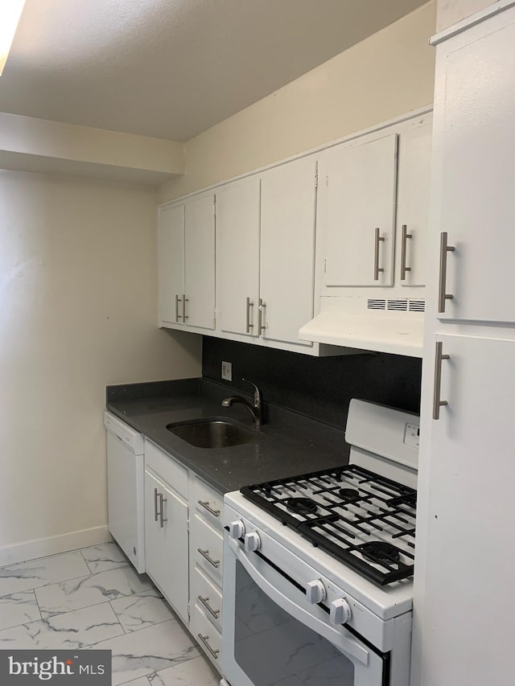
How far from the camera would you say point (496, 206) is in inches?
38.0

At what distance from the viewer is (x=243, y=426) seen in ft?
8.96

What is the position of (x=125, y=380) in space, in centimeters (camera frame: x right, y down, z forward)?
(-82, 23, 327)

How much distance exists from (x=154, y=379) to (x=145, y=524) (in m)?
0.97

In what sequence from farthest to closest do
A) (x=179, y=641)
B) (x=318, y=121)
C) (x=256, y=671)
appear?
1. (x=179, y=641)
2. (x=318, y=121)
3. (x=256, y=671)

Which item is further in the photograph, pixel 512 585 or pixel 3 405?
pixel 3 405

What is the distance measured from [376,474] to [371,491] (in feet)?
0.45

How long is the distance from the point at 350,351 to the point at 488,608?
106cm

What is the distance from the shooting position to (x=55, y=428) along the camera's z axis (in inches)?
122

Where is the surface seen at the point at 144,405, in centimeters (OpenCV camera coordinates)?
(-67, 37, 313)

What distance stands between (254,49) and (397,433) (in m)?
1.42

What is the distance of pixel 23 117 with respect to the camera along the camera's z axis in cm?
254

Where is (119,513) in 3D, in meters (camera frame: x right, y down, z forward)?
(-0.79, 0.98, 3.02)

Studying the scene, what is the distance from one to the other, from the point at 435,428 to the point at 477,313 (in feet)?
0.86

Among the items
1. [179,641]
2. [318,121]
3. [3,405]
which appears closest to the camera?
[318,121]

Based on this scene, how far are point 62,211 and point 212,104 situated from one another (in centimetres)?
115

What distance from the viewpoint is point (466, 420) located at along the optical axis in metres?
1.04

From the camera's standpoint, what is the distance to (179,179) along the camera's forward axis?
300 centimetres

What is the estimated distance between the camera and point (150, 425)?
2.67 m

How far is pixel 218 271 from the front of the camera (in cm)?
256

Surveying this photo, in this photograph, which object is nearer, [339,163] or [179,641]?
[339,163]

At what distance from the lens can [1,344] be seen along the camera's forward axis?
2891mm

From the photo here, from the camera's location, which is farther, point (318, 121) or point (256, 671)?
point (318, 121)
